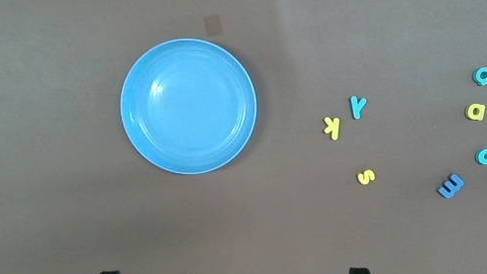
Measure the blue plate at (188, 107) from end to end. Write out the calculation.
Real span ~ 19.9 cm
Edges: (120, 106), (256, 106)
Apparent span = 256 - 120 = 136 px
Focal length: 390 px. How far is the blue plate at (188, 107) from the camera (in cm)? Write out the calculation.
Depth = focal length * real span / apparent span = 390 * 19.9 / 136 = 57.1 cm
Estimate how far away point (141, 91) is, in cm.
56.5
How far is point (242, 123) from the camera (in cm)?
57.4
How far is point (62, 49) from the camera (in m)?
0.569
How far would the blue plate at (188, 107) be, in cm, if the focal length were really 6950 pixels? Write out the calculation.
Depth = focal length * real span / apparent span = 6950 * 19.9 / 136 = 1016.9 cm
